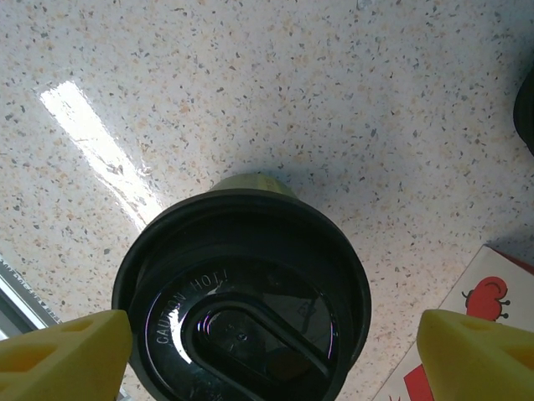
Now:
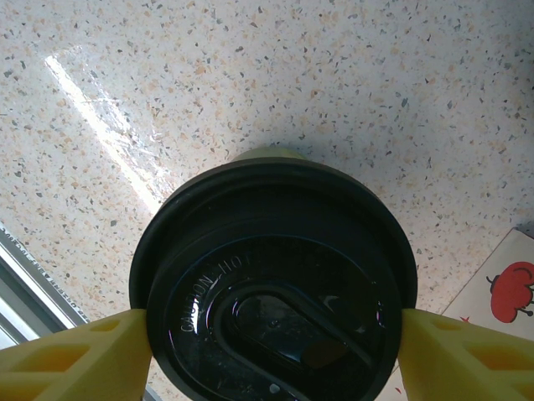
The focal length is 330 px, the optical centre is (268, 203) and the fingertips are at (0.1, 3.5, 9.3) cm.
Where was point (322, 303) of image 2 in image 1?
[282, 318]
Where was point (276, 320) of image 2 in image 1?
[243, 333]
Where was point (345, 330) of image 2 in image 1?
[305, 343]
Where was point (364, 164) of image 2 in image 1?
[340, 189]
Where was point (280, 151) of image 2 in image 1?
[257, 180]
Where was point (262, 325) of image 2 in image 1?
[231, 338]
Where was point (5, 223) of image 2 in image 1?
[3, 254]
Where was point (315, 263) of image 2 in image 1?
[275, 282]
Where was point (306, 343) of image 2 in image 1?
[271, 355]
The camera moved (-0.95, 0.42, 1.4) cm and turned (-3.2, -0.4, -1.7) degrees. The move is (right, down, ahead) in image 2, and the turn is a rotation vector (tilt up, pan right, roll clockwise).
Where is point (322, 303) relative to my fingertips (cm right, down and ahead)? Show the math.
Match in image 1: (282, 318)
Lens distortion: small
Without the rotation = (282, 318) rotated by (3.2, 0.4, 1.7) degrees = (281, 298)
Parallax in x = 281 - 322 = -41 px
Pixels from centre = 281 - 268 = 13 px
Depth = (focal length * move right - pixels from centre * move ahead) / parallax = (330 * (-0.95) - 13 * 1.4) / (-41) = (-313.5 - 18.2) / (-41) = -331.7 / (-41) = 8.1 cm
Right of the camera = (x - centre x) * depth / focal length = (322 - 268) * 8.1 / 330 = 1.3 cm
Down from the camera = (y - centre y) * depth / focal length = (303 - 203) * 8.1 / 330 = 2.5 cm
From the fingertips = (right, down, depth) - fingertips = (1.3, 2.5, 8.1) - (0.1, 3.5, 9.3) = (1.2, -1.0, -1.2) cm
Between the fingers? maybe
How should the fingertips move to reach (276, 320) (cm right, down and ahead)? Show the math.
Match in image 1: (243, 333)
Lens distortion: small
Without the rotation = (243, 333) rotated by (3.2, 0.4, 1.7) degrees = (242, 311)
Parallax in x = 242 - 276 = -34 px
Pixels from centre = 242 - 268 = -26 px
Depth = (focal length * move right - pixels from centre * move ahead) / parallax = (330 * (-0.95) - (-26) * 1.4) / (-34) = (-313.5 - (-36.4)) / (-34) = -277.1 / (-34) = 8.2 cm
Right of the camera = (x - centre x) * depth / focal length = (276 - 268) * 8.2 / 330 = 0.2 cm
Down from the camera = (y - centre y) * depth / focal length = (320 - 203) * 8.2 / 330 = 2.9 cm
From the fingertips = (right, down, depth) - fingertips = (0.2, 2.9, 8.2) - (0.1, 3.5, 9.3) = (0.1, -0.6, -1.1) cm
Between the fingers? yes
